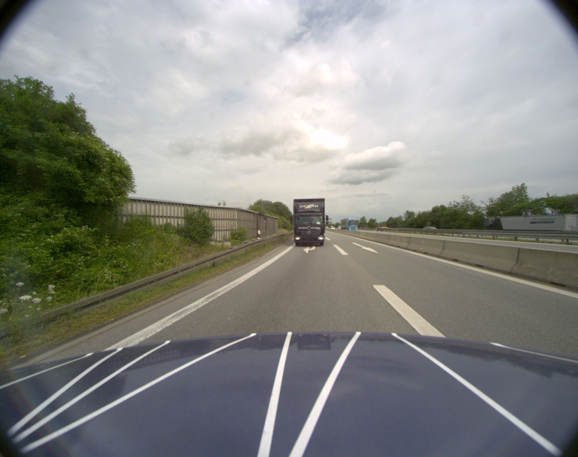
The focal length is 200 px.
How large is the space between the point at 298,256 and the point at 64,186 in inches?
366

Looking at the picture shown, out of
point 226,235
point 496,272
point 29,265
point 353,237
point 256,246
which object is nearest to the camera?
point 29,265

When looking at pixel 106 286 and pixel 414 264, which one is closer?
pixel 106 286

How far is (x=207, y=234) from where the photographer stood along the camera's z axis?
12265 millimetres

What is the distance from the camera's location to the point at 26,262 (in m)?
5.20

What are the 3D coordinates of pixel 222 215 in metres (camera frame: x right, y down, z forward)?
(-4.76, -1.04, 14.24)

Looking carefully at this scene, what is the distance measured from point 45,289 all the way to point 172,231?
232 inches

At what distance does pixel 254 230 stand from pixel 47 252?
46.4ft

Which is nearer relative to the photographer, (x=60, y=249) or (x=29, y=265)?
(x=29, y=265)

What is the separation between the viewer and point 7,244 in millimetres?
5263

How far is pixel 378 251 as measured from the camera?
12987 millimetres

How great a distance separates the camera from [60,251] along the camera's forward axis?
19.4ft

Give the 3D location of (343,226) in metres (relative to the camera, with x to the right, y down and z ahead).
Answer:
(17.92, -1.52, 67.52)

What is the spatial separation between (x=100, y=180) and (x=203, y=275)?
14.6 ft

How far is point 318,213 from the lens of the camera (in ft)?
51.9

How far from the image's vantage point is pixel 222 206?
1512 cm

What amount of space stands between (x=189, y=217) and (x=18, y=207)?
621 cm

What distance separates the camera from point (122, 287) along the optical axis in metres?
6.39

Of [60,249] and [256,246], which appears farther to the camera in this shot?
[256,246]

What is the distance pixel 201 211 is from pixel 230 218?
2.43m

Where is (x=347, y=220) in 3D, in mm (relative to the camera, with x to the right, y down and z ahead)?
(17297, -3155, 60671)

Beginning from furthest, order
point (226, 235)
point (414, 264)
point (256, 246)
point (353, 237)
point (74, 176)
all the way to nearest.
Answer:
1. point (353, 237)
2. point (226, 235)
3. point (256, 246)
4. point (414, 264)
5. point (74, 176)

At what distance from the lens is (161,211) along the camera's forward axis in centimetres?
1116
